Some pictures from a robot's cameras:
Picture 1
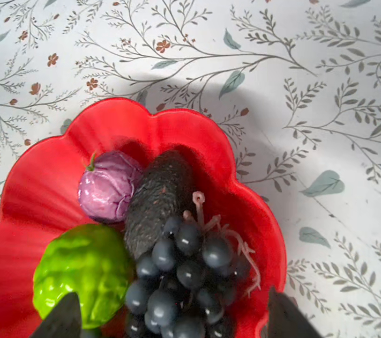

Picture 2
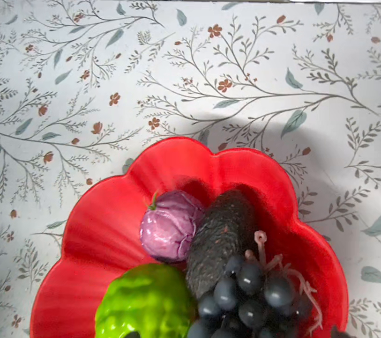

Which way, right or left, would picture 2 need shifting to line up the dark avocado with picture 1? left
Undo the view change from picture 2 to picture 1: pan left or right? left
